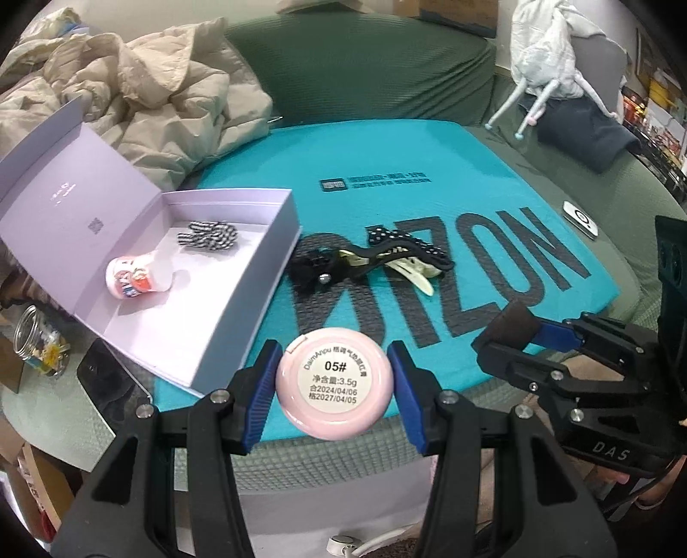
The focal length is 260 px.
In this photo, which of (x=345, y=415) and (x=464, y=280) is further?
(x=464, y=280)

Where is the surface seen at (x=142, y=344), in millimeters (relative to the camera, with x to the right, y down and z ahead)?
(-215, 77, 230)

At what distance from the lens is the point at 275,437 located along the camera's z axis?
0.18m

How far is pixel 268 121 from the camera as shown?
53.0cm

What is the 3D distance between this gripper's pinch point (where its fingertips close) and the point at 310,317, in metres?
0.13

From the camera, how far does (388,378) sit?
0.327 ft

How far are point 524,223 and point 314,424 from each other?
43.1cm

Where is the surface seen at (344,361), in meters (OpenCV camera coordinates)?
(0.003, 0.034, 0.103)

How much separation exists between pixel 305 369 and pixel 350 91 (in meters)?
0.70

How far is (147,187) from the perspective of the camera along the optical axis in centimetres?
30.2

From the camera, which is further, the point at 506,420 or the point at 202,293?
the point at 202,293

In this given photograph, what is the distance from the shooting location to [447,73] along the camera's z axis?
1.792ft

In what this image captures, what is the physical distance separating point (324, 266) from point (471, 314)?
0.16m

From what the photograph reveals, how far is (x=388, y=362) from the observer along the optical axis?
0.345 ft

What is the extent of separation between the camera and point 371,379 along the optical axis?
0.10 metres

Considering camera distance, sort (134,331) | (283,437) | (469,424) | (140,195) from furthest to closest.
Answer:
(140,195) > (134,331) > (283,437) > (469,424)

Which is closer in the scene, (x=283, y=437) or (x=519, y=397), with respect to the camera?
(x=283, y=437)

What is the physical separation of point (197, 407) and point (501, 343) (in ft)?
0.47

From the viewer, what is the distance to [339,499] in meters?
0.45

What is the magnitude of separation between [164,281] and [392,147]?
474 millimetres

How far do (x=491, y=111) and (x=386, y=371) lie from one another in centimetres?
93.4

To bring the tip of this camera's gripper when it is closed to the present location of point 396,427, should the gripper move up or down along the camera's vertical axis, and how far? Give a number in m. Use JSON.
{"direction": "down", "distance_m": 0.096}

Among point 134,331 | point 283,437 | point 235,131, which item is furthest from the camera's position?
point 235,131

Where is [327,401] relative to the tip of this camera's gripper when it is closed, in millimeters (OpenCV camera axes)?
(-3, 13, -37)

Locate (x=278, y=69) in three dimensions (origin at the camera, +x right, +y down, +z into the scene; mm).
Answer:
(-138, -501, 487)

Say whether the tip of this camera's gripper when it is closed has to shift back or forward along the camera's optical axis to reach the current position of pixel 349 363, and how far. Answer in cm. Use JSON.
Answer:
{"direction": "back", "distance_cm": 2.9}

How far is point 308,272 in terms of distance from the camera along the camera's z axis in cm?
26.5
